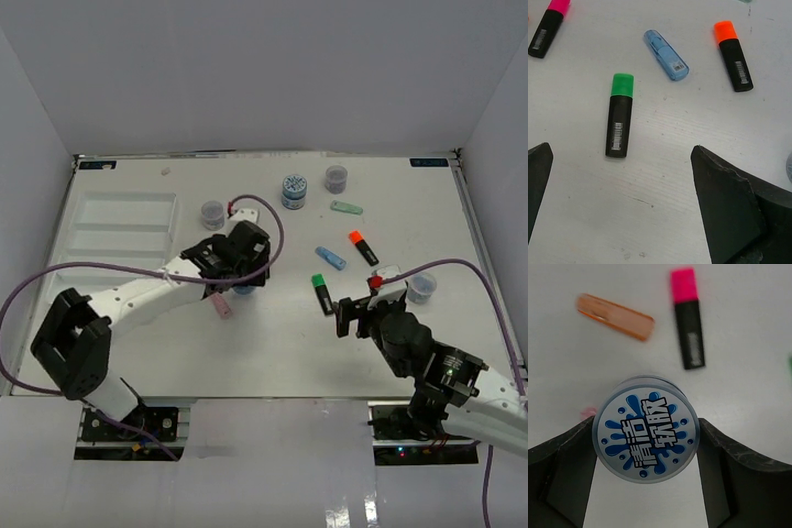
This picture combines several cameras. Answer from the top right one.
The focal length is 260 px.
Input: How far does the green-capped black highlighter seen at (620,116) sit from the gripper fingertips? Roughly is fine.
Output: Approx. 0.16 m.
